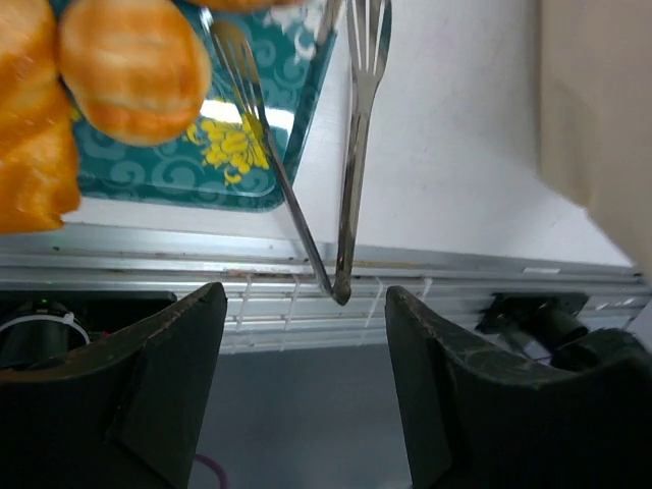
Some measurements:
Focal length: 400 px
the spot at (109, 245) depth (from camera) (centimeters): 31.3
the spot at (427, 281) camera depth (centimeters): 47.2
camera-to-spot at (482, 32) distance (centimeters): 31.4
depth at the spot at (443, 210) (centimeters): 41.0
the spot at (605, 247)–the spot at (482, 32) distance (centimeters): 41.6
the spot at (564, 323) camera range (centimeters): 53.9
